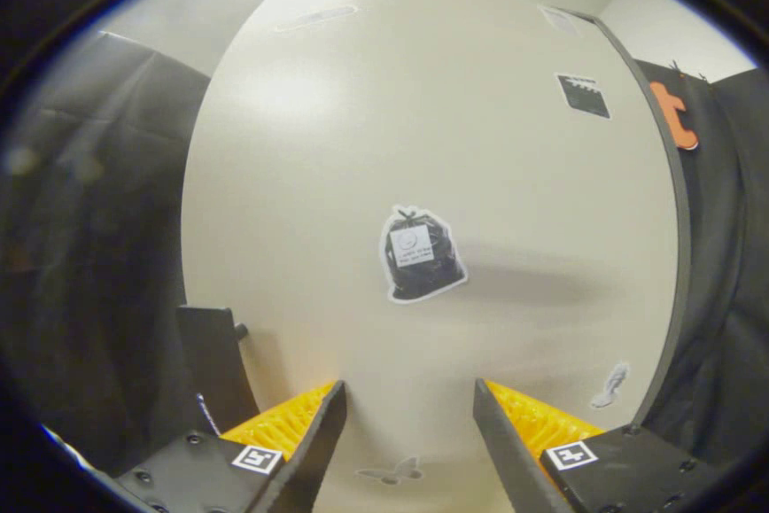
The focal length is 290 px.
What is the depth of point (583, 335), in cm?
14.2
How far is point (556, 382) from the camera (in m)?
0.14
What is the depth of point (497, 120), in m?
0.13
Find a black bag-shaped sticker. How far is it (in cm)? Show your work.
Pixel: (427, 272)
Edges: (382, 257), (454, 246)
Size in pixels = sqrt((454 - 382)^2 + (257 - 246)^2) = 73 px
Actual size: about 3.3 cm
Depth = focal length * actual size / size in pixels = 290 * 3.3 / 73 = 13.1 cm
